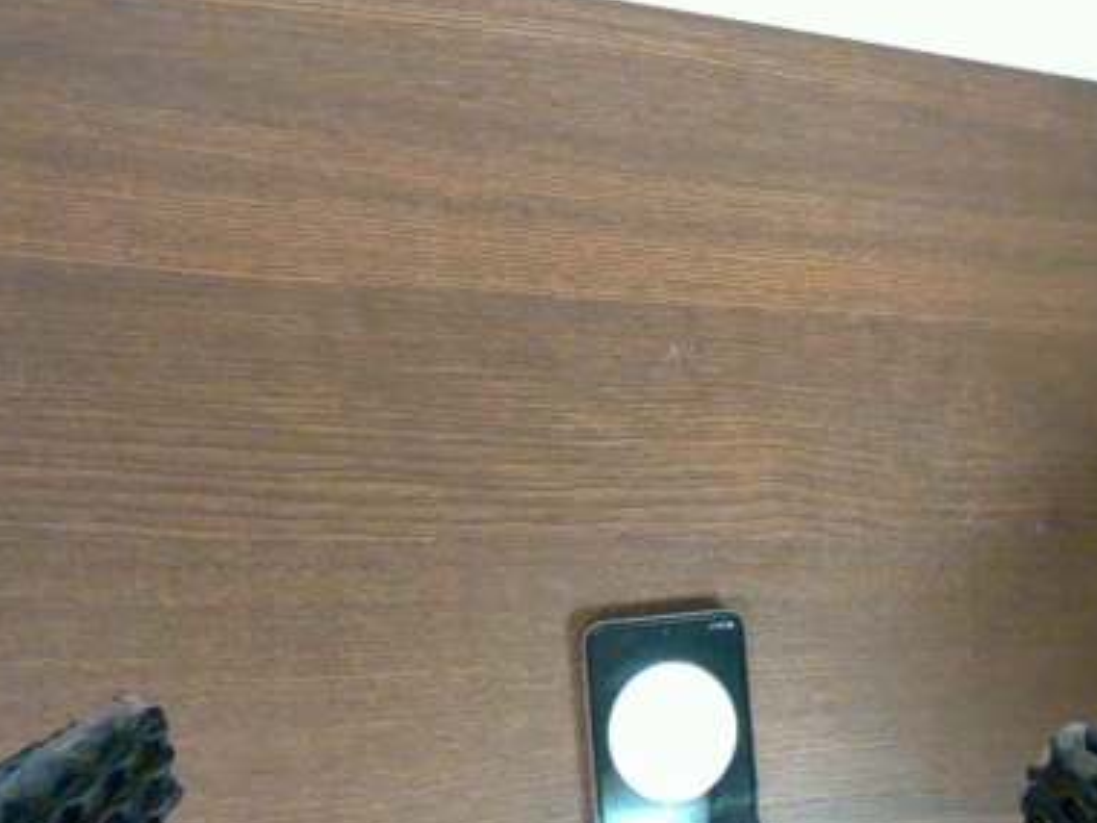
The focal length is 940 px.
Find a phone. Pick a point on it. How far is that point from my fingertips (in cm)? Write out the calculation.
Where the fingertips would meet: pixel (614, 772), depth ≈ 9.5 cm
Phone: pixel (662, 659), depth ≈ 39.4 cm
Ahead = object depth - fingertip depth = 39.4 - 9.5 = 29.9 cm
Right of the fingertips ≈ 1.7 cm
Down from the fingertips ≈ 5.8 cm
Straight-line distance = √(ahead² + right² + down²) = √(29.9² + 1.7² + 5.8²) = 30.5 cm
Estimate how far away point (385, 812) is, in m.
0.359
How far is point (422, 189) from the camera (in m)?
0.401
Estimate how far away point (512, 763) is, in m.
0.375
